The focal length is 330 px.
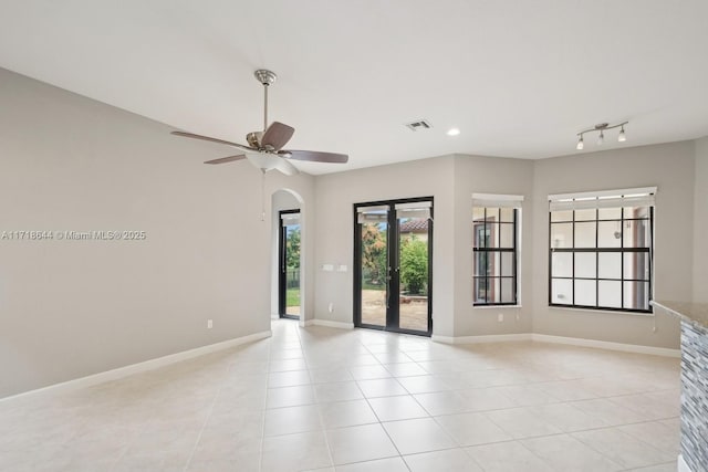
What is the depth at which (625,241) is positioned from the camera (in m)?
4.77

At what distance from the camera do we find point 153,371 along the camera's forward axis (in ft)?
12.1

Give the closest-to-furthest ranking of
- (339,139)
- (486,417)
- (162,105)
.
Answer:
(486,417), (162,105), (339,139)

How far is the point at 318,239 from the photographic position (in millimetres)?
6211

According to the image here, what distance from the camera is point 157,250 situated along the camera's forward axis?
3918 mm

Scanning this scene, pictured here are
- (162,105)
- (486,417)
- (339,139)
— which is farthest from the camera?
(339,139)

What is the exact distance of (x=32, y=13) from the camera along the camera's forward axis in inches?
84.3

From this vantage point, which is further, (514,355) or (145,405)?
(514,355)

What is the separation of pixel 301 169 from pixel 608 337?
541 cm

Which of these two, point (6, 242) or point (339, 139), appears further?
point (339, 139)

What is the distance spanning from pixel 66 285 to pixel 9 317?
0.45 m

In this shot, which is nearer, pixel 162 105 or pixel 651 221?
pixel 162 105

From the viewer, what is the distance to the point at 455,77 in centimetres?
281

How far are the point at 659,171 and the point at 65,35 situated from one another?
6.58m

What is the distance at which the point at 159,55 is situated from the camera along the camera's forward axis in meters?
2.55

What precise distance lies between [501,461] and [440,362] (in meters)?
1.94

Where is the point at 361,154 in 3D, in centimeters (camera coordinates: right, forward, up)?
(11, 500, 124)

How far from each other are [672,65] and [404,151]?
9.51 feet

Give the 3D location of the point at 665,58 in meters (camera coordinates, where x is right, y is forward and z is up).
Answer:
(2.34, 2.49, 1.34)

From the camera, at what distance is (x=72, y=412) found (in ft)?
9.08

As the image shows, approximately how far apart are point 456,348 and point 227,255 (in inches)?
138

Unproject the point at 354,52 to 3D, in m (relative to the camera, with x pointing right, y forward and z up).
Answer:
(0.00, 2.45, 1.36)

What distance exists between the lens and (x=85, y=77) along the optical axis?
9.58ft
